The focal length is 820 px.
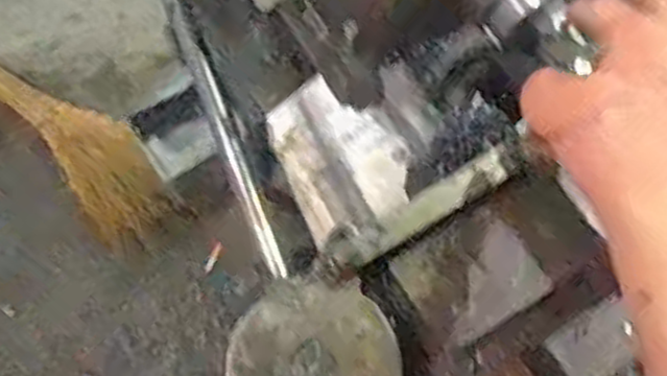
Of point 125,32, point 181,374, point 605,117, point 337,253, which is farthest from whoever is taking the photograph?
point 125,32

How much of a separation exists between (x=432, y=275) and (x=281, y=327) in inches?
3.89

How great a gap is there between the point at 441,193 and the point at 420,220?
2.2 cm

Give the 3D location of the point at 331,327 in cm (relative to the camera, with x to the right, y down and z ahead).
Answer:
(-0.2, 8.2, 48.9)

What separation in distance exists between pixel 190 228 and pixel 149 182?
11.1 centimetres

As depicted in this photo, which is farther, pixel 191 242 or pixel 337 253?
pixel 191 242

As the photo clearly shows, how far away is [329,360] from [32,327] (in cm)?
104.0

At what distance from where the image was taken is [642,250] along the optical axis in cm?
34.5

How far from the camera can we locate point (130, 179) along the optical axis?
1436 mm

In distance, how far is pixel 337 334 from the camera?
48.9cm

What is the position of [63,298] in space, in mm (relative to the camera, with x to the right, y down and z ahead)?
(-468, 191, 1399)

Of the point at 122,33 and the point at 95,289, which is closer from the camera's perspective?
the point at 95,289

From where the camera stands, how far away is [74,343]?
1381mm

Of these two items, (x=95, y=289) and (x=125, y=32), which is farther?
(x=125, y=32)

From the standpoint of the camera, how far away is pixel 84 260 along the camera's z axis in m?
1.415

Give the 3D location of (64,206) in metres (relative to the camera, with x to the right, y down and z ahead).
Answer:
(-0.480, 0.033, 1.435)

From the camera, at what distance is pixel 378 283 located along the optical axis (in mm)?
505

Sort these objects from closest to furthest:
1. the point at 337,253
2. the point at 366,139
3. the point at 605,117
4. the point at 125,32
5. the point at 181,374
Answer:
the point at 605,117 → the point at 337,253 → the point at 366,139 → the point at 181,374 → the point at 125,32

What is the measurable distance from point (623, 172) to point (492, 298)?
0.185m

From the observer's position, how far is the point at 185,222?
1.424 metres

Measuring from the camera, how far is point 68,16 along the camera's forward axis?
5.102 feet

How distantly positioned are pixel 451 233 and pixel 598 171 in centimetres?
17.1

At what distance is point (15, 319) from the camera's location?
1.379m
